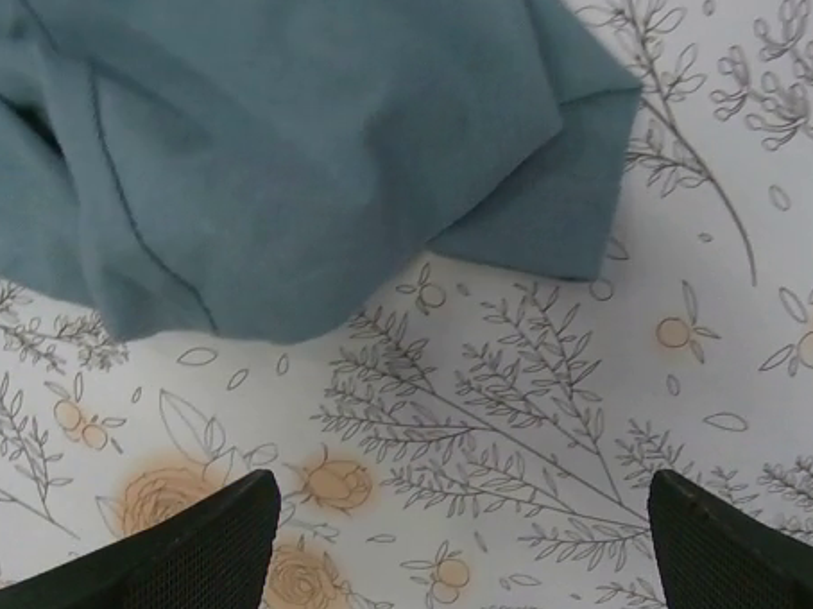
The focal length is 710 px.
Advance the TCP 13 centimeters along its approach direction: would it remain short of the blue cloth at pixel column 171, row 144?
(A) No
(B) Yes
(A)
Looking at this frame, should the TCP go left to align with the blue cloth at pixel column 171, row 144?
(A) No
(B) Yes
(B)
